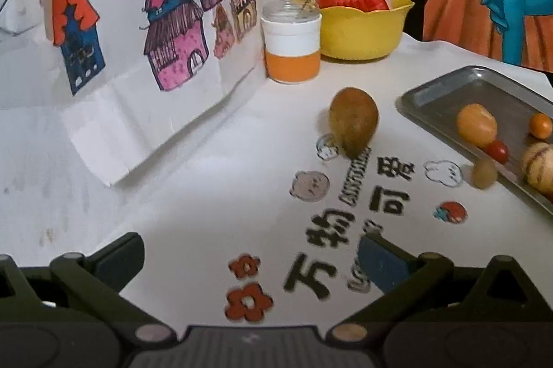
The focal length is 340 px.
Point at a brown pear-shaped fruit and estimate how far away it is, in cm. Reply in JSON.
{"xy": [353, 119], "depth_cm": 30.2}
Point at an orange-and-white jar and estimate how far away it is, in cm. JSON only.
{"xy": [292, 49], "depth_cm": 43.3}
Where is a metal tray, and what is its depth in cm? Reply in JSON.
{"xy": [447, 88], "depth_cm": 40.1}
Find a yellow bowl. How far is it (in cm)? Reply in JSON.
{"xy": [361, 31], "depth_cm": 45.3}
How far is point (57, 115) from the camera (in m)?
0.205
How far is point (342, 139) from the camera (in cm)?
31.1
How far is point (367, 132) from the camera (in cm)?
30.5
